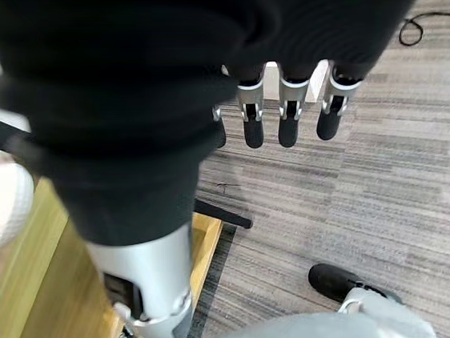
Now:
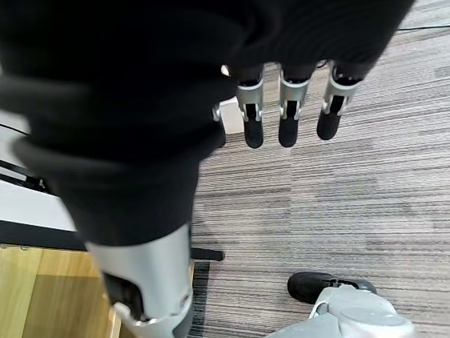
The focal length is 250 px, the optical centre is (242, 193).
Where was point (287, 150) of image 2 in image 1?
[344, 133]
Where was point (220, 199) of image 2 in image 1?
[260, 167]
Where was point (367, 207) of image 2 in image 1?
[420, 217]
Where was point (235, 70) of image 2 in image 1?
on the gripper
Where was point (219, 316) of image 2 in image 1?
[234, 280]
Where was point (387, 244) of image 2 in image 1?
[432, 263]
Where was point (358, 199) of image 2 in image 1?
[413, 206]
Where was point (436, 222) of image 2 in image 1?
out of view
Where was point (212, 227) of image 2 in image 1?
[246, 193]
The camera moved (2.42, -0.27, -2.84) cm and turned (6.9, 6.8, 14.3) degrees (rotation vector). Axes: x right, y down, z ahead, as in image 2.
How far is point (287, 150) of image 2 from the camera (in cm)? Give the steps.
Same point in image 1: (344, 133)
Lens distortion: small
With the camera's turn undone = (344, 133) rotated by (-6.9, -6.8, -14.3) degrees = (296, 147)
Disparity in x = 296 - 287 = 9 px, too small to triangulate
Estimated depth ≈ 69.1 cm
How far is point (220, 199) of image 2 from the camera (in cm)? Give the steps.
Same point in image 1: (260, 167)
Lens distortion: small
With the camera's turn undone = (260, 167) rotated by (-6.9, -6.8, -14.3) degrees = (227, 197)
Disparity in x = 227 - 220 = 7 px, too small to triangulate
Estimated depth ≈ 71.9 cm
